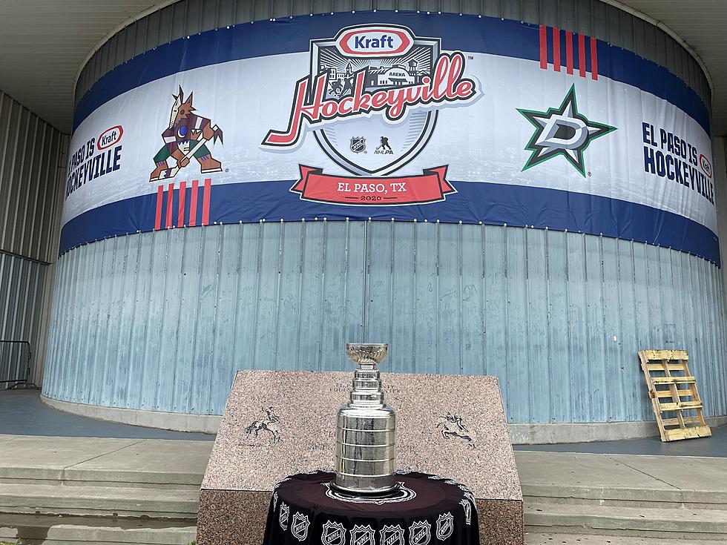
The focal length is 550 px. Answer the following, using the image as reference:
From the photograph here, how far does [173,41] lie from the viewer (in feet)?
28.2

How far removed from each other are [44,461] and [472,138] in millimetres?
6185

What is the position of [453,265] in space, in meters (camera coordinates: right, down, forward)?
(1.21, -0.09, 7.30)

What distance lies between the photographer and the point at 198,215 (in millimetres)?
7848

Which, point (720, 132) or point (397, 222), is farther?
point (720, 132)

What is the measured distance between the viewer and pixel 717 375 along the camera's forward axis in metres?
8.80

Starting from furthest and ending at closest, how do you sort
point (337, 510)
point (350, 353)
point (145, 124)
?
point (145, 124)
point (350, 353)
point (337, 510)

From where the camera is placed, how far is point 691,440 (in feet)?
24.5

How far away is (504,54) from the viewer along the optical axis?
773 cm

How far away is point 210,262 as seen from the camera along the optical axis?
772cm

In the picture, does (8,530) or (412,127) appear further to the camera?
(412,127)

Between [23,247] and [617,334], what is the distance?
13.0 metres

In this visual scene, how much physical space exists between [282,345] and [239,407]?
3.13m

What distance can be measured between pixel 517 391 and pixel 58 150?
13.1 metres

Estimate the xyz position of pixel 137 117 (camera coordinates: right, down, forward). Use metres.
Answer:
(-3.62, -2.48, 8.73)

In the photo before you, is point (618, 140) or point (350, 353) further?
point (618, 140)

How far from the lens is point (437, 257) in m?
7.31

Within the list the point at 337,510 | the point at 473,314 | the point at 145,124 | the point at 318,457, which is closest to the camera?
the point at 337,510

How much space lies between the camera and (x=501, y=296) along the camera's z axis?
23.9 feet

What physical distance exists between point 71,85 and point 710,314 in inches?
525

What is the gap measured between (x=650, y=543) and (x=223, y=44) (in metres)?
8.03

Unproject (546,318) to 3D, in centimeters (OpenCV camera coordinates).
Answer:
(245, 62, 732)

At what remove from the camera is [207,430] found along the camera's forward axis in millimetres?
7215
